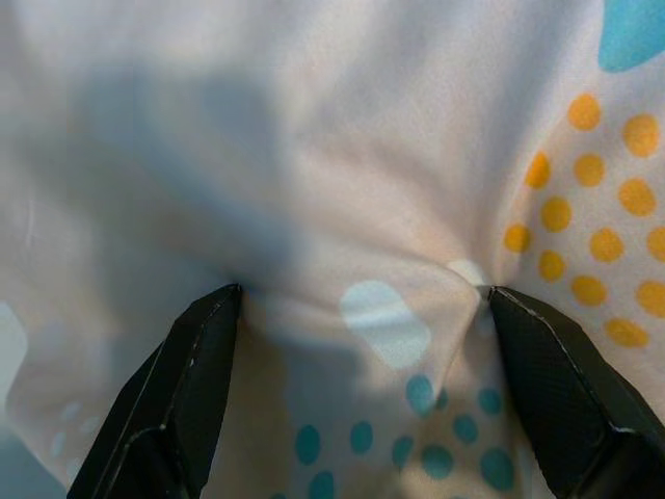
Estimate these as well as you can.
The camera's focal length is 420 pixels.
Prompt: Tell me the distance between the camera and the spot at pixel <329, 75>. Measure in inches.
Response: 3.6

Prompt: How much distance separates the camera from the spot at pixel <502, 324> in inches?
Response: 4.0

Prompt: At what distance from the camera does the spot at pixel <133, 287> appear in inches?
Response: 4.2

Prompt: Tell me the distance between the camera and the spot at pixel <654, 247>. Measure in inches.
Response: 3.1

